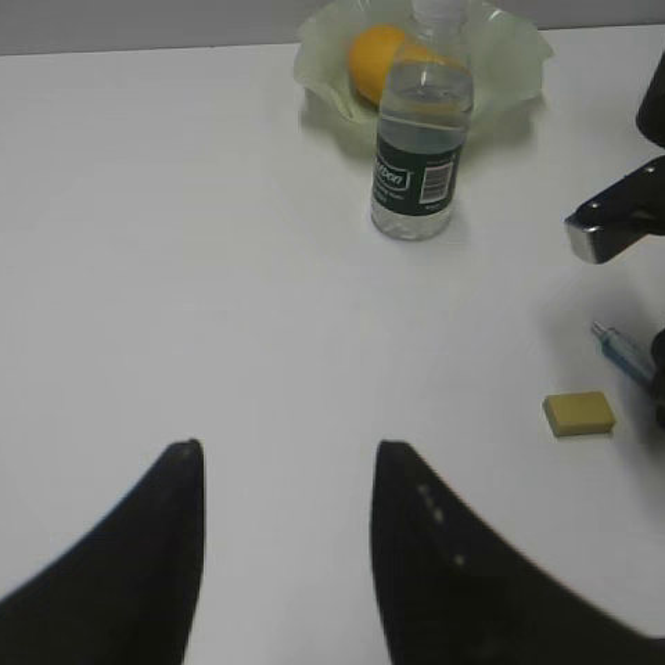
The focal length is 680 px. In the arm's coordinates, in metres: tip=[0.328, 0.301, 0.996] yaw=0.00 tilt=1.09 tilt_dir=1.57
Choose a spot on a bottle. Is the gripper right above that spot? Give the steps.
Bottle: at (423, 132)
Where the gripper would land: below the image
Gap right in the image ≈ 0.090 m
Gap up in the image ≈ 0.315 m
Image right, in the arm's axes = (cos(yaw), sin(yaw)) = (cos(0.00), sin(0.00)) = (1.000, 0.000)
Image up, in the arm's axes = (-sin(yaw), cos(yaw)) = (0.000, 1.000)
Move = gap right · image right + gap up · image up = 0.090 · (1.000, 0.000) + 0.315 · (0.000, 1.000) = (0.090, 0.315) m
Goal = tip + move = (0.328, 0.301) + (0.090, 0.315) = (0.418, 0.616) m
Length of the move = √(0.090² + 0.315²) = 0.328 m
Lined up (within 0.02 m)? 0.328 ≥ 0.02, so no
